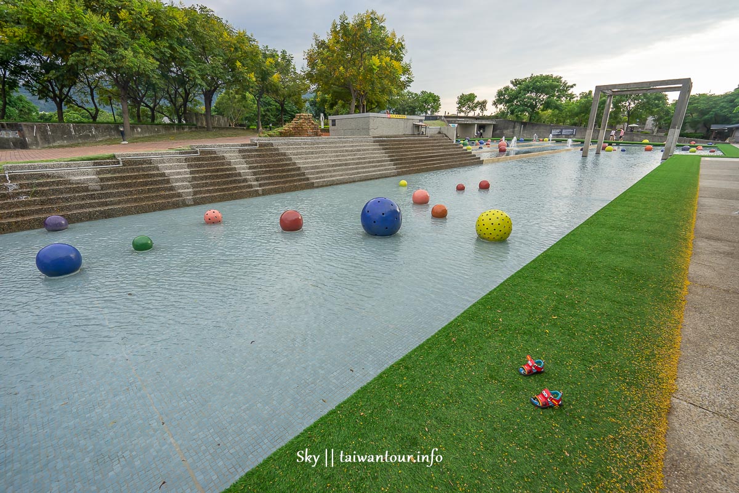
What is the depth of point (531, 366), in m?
3.24
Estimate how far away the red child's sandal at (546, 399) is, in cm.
285.7
